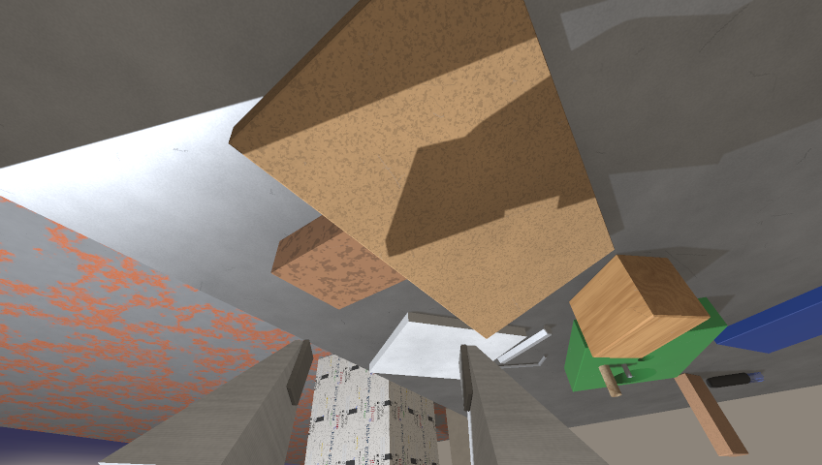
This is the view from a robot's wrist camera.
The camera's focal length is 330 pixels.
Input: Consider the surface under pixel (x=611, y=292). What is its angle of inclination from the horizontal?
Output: ~90 deg.
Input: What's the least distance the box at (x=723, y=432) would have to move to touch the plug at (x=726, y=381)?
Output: ~2 centimeters.
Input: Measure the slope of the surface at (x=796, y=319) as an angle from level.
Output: ~0 deg.
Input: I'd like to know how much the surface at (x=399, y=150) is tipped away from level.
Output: ~17 deg.
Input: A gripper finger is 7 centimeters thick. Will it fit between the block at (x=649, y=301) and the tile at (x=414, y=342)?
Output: No.
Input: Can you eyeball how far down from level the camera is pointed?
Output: ~42 deg.
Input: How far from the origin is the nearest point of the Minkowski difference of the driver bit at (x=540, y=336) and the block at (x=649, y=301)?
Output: ~4 centimeters.
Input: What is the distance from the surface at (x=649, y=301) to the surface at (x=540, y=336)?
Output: ~11 centimeters.
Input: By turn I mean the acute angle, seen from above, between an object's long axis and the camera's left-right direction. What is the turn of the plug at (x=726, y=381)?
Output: ~17 deg.
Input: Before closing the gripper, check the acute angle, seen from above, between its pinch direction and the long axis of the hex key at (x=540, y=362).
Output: ~1 deg.
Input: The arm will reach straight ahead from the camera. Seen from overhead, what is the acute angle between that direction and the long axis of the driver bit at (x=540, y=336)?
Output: ~28 deg.
